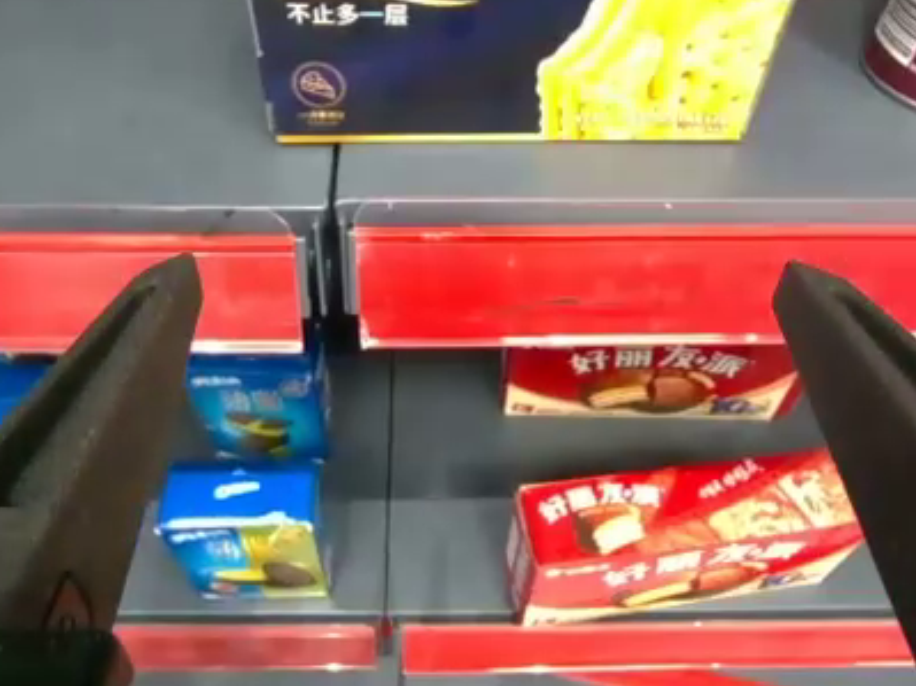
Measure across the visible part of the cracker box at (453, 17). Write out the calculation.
Actual size ≈ 15.8 cm
Edge pixels: (253, 17), (786, 17)
Size in pixels = 786 − 253 = 533 px
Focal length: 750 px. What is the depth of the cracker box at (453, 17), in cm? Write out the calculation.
Distance from the camera = focal length × actual size / size in pixels = 750 × 15.8 / 533 = 22.2 cm
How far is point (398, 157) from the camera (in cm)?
25.3
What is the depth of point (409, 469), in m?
0.597
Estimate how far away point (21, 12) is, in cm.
30.5
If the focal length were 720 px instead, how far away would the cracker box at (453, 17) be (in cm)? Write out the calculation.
Distance from the camera = focal length × actual size / size in pixels = 720 × 15.8 / 533 = 21.3 cm
